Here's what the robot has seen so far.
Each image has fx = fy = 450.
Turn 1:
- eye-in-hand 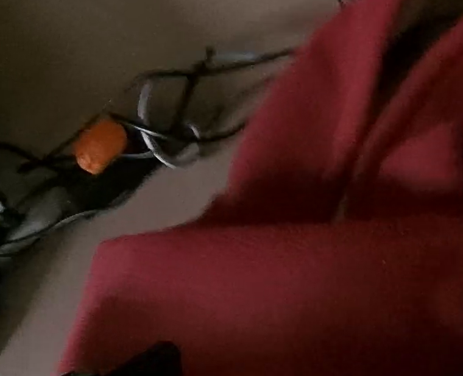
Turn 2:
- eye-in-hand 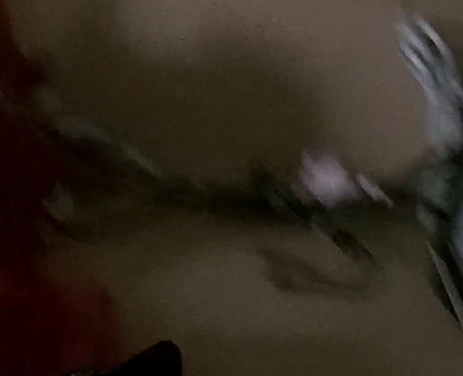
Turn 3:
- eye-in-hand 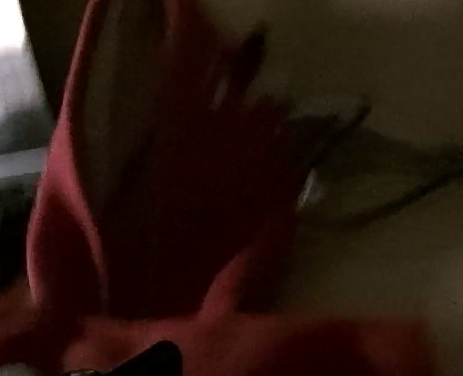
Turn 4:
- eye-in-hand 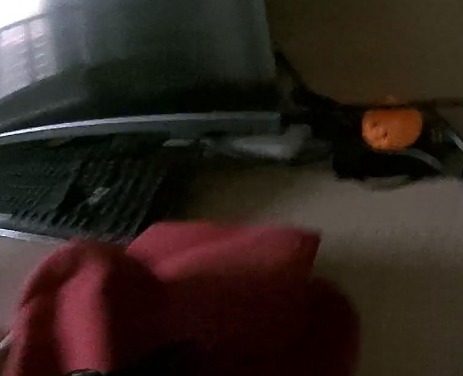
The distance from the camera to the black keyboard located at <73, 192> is 46.3 cm.
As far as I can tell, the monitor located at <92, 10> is 38.6 cm from the camera.
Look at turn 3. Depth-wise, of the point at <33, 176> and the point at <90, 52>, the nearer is the point at <90, 52>.
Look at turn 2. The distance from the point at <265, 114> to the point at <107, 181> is 14.3 cm.
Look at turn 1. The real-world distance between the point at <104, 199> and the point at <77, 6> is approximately 19.4 cm.
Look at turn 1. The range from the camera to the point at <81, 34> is 40.0 cm.
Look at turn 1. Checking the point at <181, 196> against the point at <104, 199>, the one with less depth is the point at <181, 196>.
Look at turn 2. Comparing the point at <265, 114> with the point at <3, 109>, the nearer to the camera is the point at <3, 109>.
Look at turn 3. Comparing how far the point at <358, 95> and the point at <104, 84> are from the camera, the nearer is the point at <104, 84>.
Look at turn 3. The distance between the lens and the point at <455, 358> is 20.3 cm.
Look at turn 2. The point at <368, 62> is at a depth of 33.7 cm.
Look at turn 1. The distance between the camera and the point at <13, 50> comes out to 40.8 cm.
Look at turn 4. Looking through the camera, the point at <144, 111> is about 40.9 cm away.
